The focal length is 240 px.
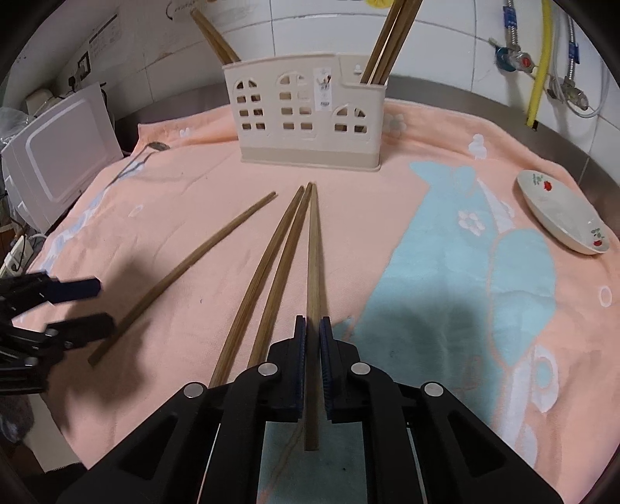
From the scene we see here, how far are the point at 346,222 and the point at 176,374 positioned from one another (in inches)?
7.07

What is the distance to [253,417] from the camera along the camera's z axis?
0.06 meters

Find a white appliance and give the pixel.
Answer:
(58, 163)

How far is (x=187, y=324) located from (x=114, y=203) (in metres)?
0.29

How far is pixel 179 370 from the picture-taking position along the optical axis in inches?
4.91

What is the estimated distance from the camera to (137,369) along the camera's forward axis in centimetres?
12.3

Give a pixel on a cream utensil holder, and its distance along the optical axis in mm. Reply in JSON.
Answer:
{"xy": [310, 120], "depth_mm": 237}

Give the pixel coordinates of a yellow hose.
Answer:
[544,58]

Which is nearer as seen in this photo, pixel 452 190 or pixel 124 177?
pixel 452 190

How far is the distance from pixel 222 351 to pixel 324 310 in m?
0.07

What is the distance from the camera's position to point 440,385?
0.07 meters

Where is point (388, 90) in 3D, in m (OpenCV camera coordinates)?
(0.121, -0.265, 0.279)

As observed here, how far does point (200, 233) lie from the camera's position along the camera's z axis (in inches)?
8.23

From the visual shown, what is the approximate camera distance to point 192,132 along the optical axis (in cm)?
39.6

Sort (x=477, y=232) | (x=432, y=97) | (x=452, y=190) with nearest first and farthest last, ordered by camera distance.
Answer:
1. (x=477, y=232)
2. (x=452, y=190)
3. (x=432, y=97)

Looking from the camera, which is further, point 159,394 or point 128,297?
point 128,297

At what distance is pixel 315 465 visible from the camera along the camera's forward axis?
0.09 m

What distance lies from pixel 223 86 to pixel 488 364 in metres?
0.52

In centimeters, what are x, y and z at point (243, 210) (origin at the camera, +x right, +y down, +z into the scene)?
(-6.5, -5.3, 22.7)

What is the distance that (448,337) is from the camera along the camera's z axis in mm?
128
